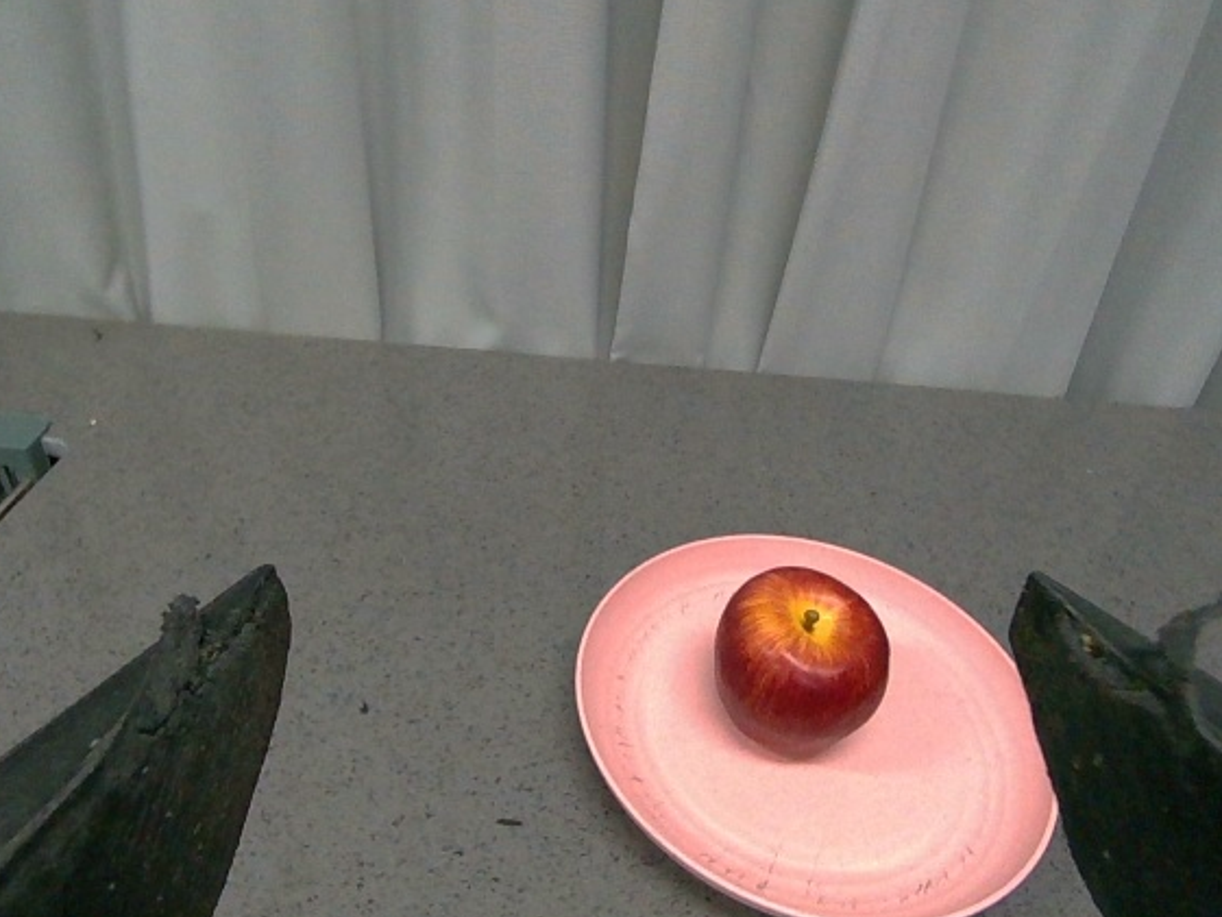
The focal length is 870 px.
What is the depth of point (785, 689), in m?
0.376
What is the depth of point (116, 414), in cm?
64.0
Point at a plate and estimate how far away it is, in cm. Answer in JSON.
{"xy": [920, 820], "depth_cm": 38.7}
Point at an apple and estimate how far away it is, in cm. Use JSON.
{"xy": [798, 639], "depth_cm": 38.4}
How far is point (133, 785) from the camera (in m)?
0.069
